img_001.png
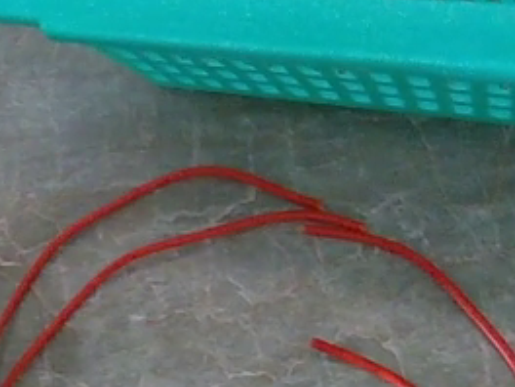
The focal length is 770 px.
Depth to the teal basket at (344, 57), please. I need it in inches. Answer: 6.4
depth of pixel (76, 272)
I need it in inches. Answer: 10.9
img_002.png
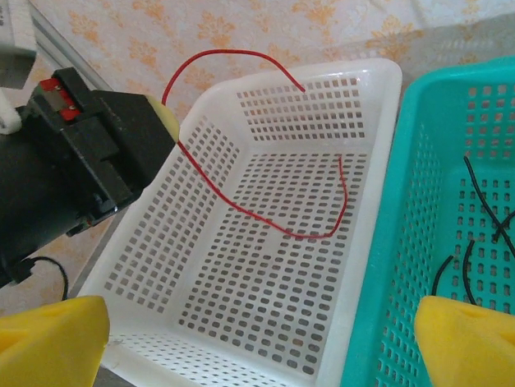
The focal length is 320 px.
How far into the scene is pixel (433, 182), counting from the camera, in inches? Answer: 11.7
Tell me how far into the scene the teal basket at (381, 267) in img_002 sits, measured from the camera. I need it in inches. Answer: 8.2
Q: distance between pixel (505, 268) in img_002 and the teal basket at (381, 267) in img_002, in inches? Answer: 5.5
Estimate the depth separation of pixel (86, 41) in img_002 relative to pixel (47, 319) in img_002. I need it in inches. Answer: 17.3
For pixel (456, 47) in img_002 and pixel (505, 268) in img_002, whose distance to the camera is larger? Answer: pixel (456, 47) in img_002
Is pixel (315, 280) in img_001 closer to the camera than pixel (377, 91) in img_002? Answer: Yes.
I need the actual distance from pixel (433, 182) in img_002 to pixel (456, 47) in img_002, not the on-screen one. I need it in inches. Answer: 6.2
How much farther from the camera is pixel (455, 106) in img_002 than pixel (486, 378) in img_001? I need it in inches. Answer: 2.3
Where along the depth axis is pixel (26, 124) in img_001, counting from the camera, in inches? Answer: 12.2
